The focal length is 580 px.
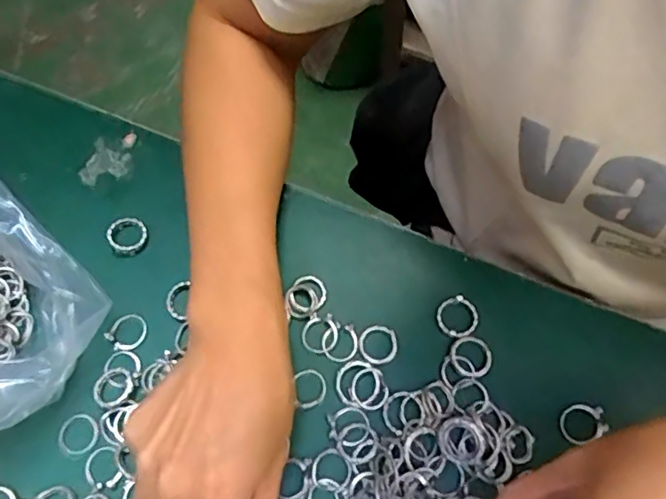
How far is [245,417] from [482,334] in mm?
150

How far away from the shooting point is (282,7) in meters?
0.294

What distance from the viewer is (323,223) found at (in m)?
0.368

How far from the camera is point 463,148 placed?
418 millimetres

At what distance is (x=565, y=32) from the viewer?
214 millimetres

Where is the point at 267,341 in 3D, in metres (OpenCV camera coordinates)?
(-0.033, 0.046, 0.285)

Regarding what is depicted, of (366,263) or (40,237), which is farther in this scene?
(366,263)

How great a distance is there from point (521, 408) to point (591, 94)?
0.184 meters

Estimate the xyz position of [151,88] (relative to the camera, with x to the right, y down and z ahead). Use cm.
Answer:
(-42.2, -37.4, 134.0)

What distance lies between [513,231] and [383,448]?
0.538ft

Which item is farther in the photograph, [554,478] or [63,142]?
[63,142]

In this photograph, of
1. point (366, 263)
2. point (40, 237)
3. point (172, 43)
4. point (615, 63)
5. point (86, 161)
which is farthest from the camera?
point (172, 43)

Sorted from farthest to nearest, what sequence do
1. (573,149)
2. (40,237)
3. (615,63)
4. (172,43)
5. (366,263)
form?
1. (172,43)
2. (366,263)
3. (40,237)
4. (573,149)
5. (615,63)

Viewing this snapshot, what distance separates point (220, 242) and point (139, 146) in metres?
0.134

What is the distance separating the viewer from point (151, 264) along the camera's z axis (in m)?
0.363

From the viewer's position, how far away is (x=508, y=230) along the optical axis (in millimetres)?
382

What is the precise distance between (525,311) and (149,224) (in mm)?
240

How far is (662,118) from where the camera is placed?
21.4 centimetres

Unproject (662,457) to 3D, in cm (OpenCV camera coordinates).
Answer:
(12.6, 8.0, 22.1)

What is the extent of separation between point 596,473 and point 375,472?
11.9 cm

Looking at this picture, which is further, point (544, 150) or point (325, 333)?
point (325, 333)

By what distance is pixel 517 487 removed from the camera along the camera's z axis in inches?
9.84

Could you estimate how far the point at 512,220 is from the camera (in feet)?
1.225
